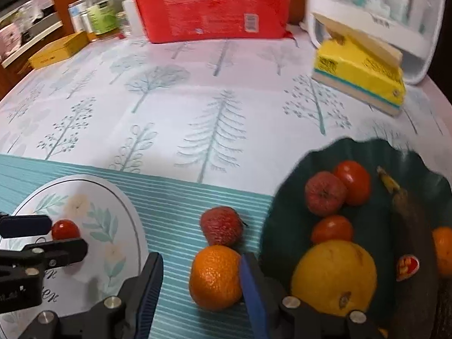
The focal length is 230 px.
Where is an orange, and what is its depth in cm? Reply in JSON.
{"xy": [215, 276], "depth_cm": 12.4}
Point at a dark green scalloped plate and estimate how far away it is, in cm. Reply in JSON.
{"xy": [294, 179], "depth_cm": 15.8}
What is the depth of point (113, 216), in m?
0.190
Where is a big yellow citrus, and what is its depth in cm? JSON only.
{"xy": [334, 276], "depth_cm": 9.7}
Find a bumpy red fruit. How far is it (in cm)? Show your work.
Position in the image: (221, 226)
Edge pixels: (214, 207), (233, 246)
Size in the image = √((233 - 214)² + (246 - 207)²) = 43 px
Physical size ≈ 2.9 cm
Distance = focal length · physical size / size in the image = 230 · 2.9 / 43 = 15.5 cm
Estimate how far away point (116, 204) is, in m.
0.197
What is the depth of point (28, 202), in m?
0.213
